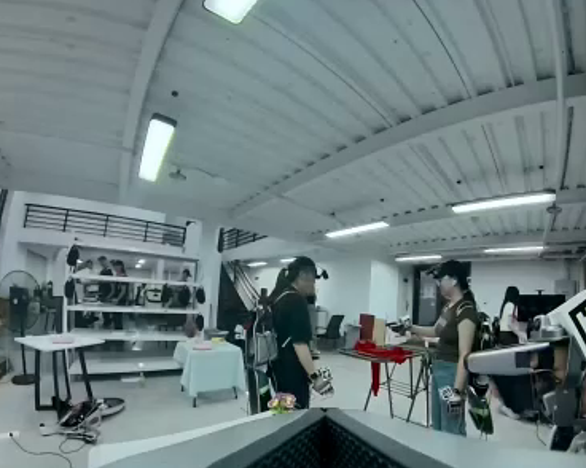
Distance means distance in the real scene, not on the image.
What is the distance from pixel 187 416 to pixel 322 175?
3.036m

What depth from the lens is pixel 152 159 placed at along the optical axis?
87.80 inches

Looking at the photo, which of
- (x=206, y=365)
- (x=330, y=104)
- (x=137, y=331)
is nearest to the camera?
(x=330, y=104)

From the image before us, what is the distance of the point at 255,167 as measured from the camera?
3.137 m

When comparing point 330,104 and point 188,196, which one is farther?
point 188,196

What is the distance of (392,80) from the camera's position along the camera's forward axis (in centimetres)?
163.6

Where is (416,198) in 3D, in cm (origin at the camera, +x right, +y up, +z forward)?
(184.6, 60.5, 342.4)

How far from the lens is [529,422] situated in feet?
4.455

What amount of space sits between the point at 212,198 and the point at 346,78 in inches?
120.23

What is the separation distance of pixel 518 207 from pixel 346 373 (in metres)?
3.945

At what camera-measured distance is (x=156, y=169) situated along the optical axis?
2.418 meters

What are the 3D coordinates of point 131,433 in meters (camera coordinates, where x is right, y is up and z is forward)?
(-1.532, -1.673, 1.484)

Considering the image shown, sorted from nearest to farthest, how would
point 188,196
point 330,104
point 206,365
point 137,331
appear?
1. point 330,104
2. point 206,365
3. point 137,331
4. point 188,196

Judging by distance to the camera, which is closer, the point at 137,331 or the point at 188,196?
the point at 137,331

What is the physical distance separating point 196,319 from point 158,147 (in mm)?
2469

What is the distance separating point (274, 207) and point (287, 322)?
10.048ft

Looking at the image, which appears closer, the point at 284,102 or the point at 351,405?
the point at 284,102

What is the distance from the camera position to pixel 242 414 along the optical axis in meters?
2.126

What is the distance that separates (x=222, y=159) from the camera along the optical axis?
2957 millimetres

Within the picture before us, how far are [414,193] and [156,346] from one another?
5138mm

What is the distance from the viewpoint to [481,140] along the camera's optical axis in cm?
197.4

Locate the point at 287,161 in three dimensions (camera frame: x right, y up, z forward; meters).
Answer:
(-0.073, 0.877, 2.944)

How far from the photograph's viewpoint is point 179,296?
11.215 feet
